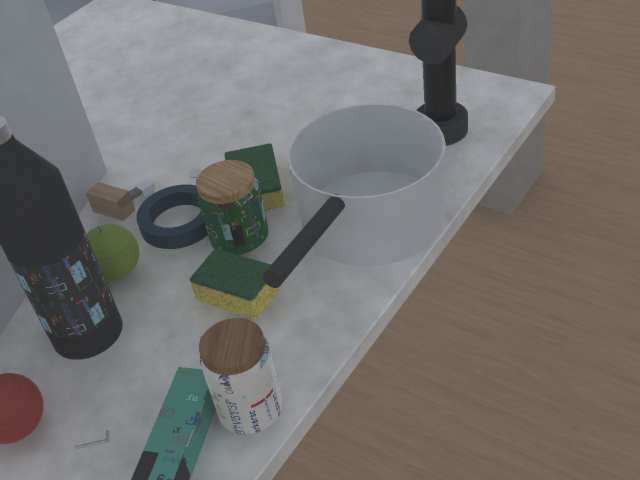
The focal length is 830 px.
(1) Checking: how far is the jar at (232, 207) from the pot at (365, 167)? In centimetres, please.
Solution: 23.7 centimeters.
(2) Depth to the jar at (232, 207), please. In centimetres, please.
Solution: 104.0 centimeters.
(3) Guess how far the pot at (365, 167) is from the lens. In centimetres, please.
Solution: 118.7 centimeters.
